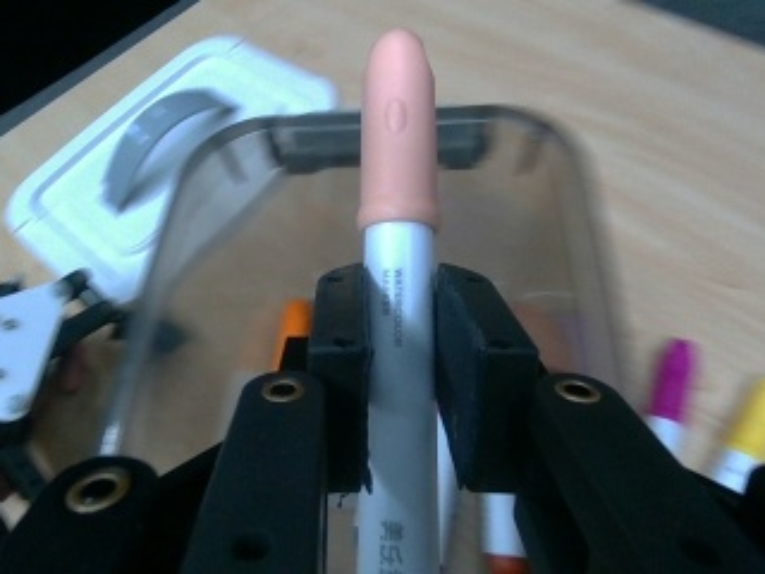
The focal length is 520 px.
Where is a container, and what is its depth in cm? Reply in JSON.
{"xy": [584, 261], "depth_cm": 17.4}
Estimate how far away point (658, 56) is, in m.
0.384
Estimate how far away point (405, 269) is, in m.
0.106
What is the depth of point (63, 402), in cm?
32.0
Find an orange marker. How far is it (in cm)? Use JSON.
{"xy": [290, 324], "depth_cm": 30.3}
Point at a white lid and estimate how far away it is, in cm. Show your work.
Location: (94, 226)
Edge pixels: (48, 267), (273, 55)
Apparent size = sqrt((273 - 48)^2 + (267 - 55)^2) = 309 px
Physical size: about 24.8 cm
Distance from the camera = focal length * physical size / apparent size = 520 * 24.8 / 309 = 41.7 cm
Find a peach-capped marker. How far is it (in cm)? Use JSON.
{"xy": [398, 240], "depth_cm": 10.8}
